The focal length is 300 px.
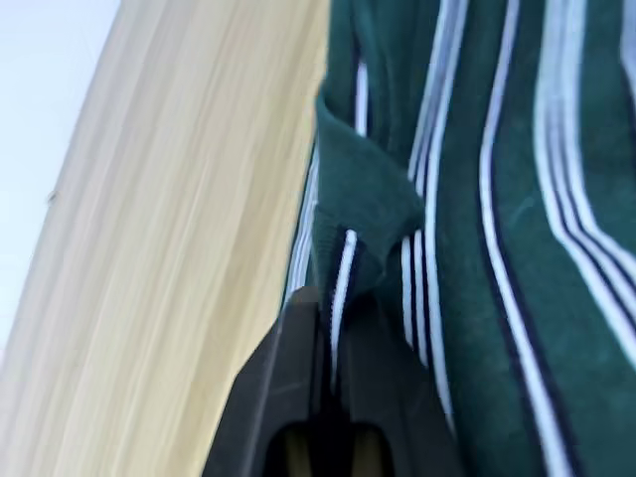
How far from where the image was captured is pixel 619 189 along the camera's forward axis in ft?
0.263

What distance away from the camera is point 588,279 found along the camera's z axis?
0.227 ft

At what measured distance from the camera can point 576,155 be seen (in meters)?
0.079

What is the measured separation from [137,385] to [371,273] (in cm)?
29.3

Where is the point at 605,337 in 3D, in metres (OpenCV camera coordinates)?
(0.059, 0.017, 0.063)

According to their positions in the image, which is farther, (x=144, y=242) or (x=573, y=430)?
(x=144, y=242)

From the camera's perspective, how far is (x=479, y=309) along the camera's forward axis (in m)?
0.076

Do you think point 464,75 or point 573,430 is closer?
point 573,430

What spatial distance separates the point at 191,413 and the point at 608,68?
280 mm

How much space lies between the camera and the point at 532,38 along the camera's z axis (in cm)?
8.7

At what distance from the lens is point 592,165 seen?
0.077m

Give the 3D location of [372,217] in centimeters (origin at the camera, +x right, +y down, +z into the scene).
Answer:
(1.3, -1.1, 8.0)

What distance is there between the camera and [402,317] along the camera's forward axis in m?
0.077

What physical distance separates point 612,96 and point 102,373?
42.8cm

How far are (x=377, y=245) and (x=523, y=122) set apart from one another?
0.188 ft

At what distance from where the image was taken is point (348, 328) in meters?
0.061

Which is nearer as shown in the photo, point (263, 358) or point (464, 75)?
point (263, 358)
